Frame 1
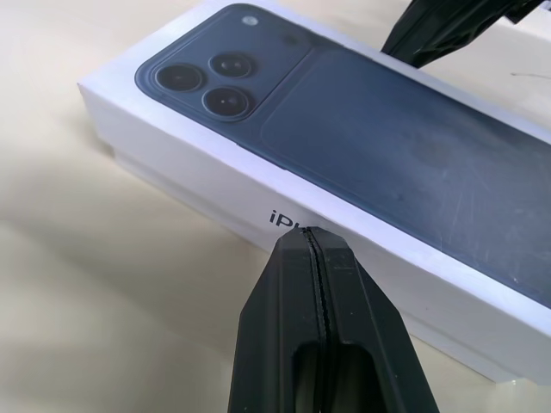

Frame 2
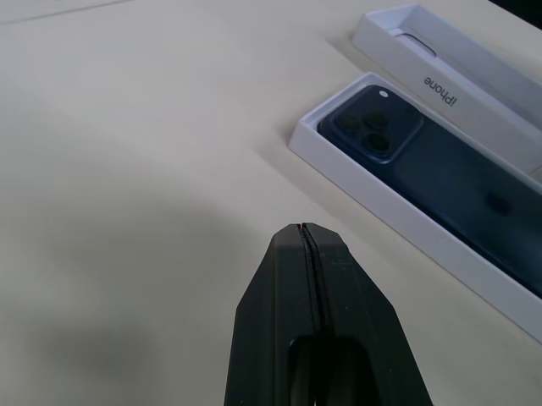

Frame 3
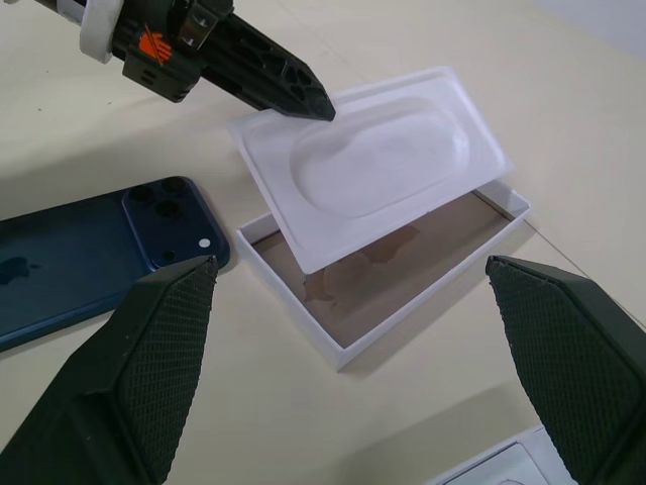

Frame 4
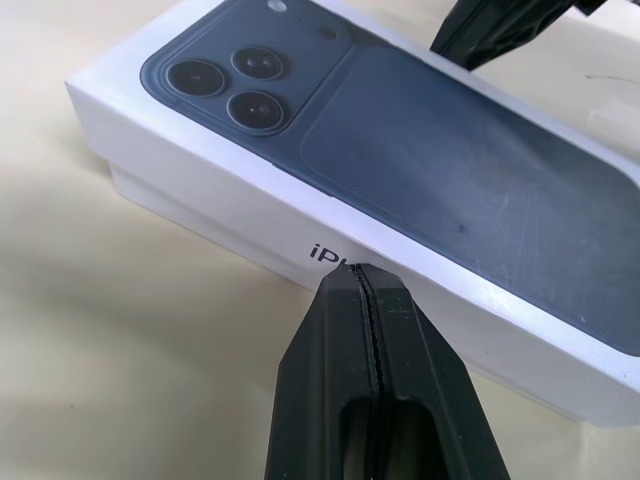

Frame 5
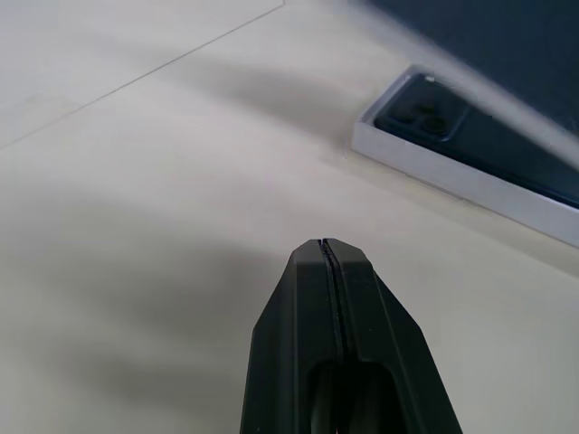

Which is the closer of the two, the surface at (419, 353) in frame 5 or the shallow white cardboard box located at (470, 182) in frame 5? the surface at (419, 353) in frame 5
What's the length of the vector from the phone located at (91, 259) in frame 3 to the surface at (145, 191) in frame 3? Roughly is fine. 51 mm
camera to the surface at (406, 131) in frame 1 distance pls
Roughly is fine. 119 mm
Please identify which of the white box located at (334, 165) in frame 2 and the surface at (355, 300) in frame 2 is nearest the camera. the surface at (355, 300) in frame 2
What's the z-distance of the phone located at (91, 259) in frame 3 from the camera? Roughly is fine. 211 mm
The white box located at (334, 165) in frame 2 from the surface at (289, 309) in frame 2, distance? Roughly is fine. 130 mm
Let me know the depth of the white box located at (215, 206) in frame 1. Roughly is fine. 120 mm
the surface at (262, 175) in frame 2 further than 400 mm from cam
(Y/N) N
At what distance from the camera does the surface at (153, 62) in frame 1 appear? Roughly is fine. 115 mm
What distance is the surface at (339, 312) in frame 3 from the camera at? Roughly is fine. 209 mm
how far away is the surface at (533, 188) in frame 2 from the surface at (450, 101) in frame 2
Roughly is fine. 95 mm
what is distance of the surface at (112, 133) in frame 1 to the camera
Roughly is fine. 120 mm
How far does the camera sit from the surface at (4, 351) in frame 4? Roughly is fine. 99 mm
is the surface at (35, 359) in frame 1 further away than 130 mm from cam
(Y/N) N
